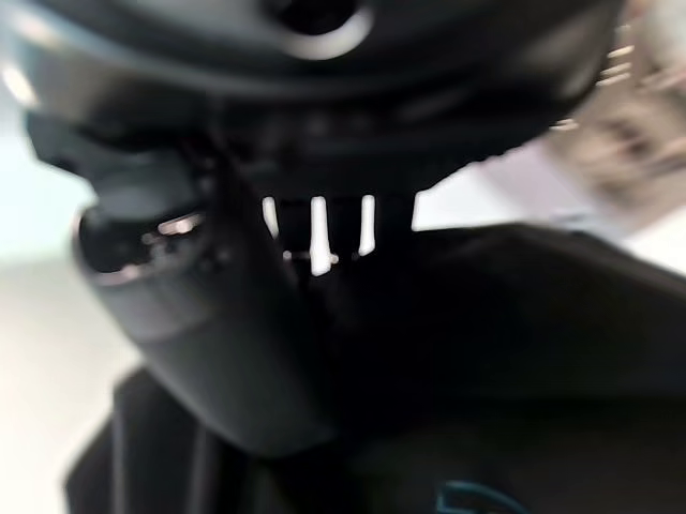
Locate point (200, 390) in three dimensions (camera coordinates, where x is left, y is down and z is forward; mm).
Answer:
(32, 29, 75)

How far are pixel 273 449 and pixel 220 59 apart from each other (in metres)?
0.09

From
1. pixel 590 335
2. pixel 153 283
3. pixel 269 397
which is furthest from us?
pixel 590 335

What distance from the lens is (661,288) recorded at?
100mm

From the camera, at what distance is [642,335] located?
3.72 inches

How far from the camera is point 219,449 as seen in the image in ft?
0.29

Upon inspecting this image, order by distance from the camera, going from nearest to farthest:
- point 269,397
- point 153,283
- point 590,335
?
1. point 153,283
2. point 269,397
3. point 590,335

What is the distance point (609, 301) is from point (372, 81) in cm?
10.5

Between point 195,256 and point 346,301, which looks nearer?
point 195,256

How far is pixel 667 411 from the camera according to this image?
85 millimetres

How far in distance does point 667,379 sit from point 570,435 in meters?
0.03

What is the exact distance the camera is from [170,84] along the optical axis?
0.05m

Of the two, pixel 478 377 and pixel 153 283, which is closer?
pixel 153 283

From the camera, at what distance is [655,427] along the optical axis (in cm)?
8.3

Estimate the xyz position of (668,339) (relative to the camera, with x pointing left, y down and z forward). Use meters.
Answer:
(-0.095, 0.021, 0.092)

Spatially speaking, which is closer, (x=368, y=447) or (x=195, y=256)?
(x=195, y=256)

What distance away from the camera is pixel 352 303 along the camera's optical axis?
4.22 inches

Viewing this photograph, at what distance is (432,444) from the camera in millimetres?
89

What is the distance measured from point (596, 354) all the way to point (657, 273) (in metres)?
0.04

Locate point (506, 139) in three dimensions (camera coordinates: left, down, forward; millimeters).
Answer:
(-32, -25, 63)

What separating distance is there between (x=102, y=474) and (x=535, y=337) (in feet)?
0.49

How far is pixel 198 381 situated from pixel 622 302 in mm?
125

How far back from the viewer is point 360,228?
0.374ft
